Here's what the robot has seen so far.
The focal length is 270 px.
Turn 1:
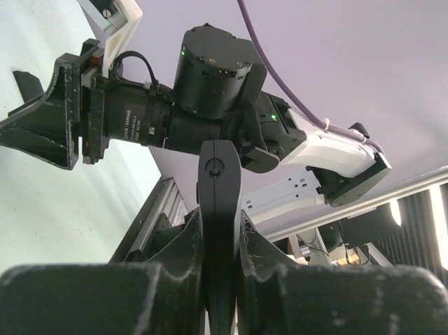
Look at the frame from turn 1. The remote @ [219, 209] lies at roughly 8 cm from the camera.
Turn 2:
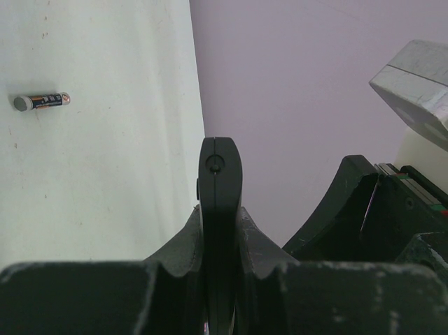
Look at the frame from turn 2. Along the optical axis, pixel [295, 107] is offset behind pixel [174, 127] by 23 cm.
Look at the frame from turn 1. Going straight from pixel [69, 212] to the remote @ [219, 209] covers 34 cm.
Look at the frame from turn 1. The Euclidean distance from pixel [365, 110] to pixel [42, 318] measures 89 cm.
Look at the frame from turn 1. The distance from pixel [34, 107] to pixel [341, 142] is 35 cm.
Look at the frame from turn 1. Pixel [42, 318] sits 3 cm from the camera.
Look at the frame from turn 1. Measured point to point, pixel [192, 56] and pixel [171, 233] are 43 cm apart.
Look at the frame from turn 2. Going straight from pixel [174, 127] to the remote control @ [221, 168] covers 39 cm.
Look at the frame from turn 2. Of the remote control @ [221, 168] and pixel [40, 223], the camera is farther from pixel [40, 223].
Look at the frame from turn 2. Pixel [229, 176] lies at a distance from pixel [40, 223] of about 17 cm.
